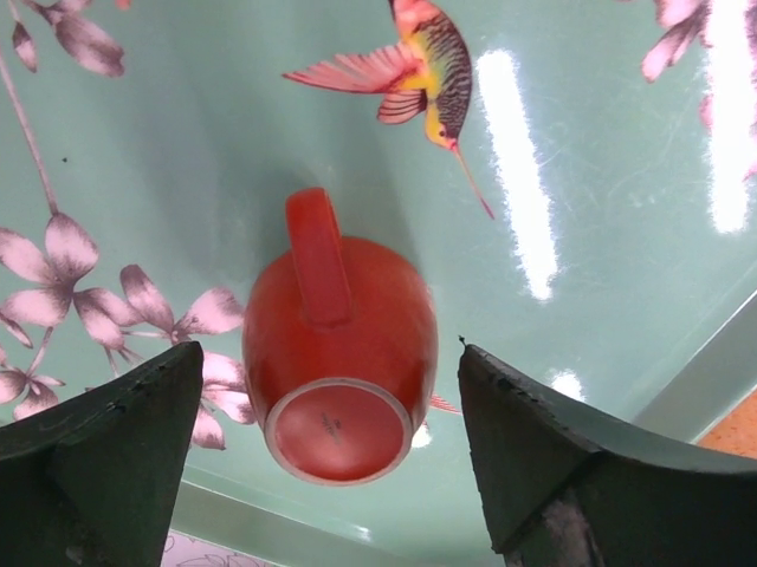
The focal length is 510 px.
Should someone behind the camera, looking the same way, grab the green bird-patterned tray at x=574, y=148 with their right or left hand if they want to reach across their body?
Left.
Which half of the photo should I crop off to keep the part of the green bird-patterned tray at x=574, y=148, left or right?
Left.
